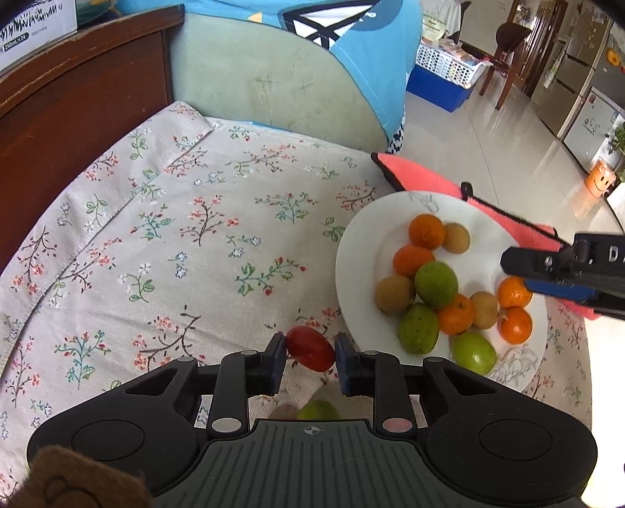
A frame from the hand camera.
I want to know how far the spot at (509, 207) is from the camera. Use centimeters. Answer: approx. 90.1 cm
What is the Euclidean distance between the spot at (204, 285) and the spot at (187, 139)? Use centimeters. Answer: approx. 21.0 cm
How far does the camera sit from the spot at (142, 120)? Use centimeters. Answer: approx. 28.7 cm
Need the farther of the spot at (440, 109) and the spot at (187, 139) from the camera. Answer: the spot at (440, 109)
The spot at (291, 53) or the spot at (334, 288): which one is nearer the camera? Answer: the spot at (334, 288)
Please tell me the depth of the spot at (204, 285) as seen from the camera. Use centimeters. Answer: approx. 20.3 cm
